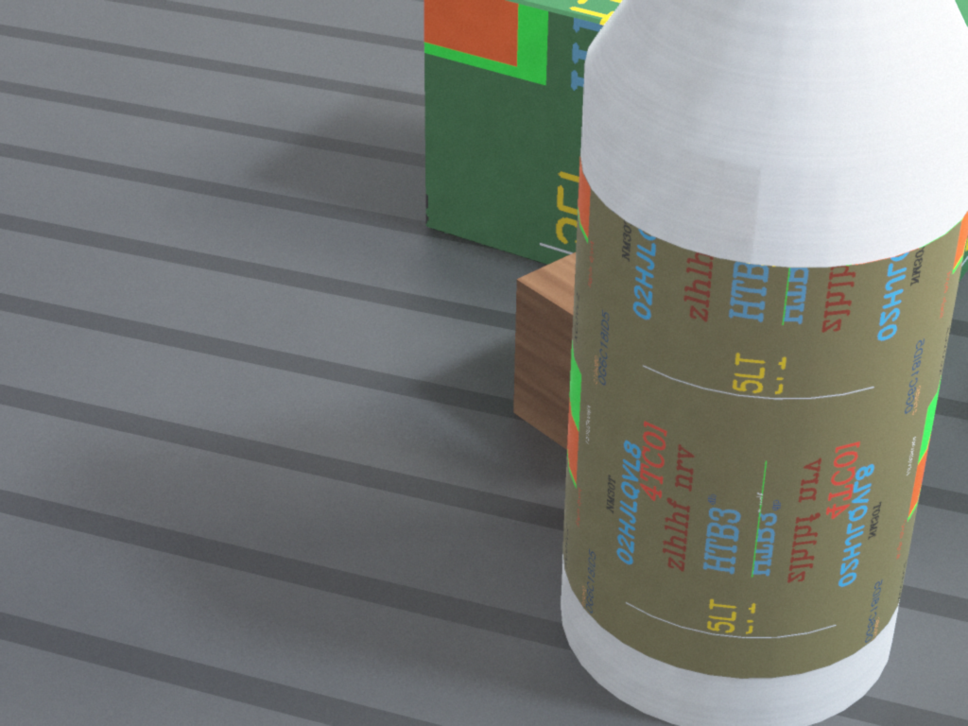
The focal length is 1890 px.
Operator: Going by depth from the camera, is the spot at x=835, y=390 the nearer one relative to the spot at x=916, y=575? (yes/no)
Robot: yes
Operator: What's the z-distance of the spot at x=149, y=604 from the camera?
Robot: 38.9 centimetres
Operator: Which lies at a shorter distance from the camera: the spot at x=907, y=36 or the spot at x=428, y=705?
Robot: the spot at x=907, y=36
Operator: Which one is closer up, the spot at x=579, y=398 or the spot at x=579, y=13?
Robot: the spot at x=579, y=398
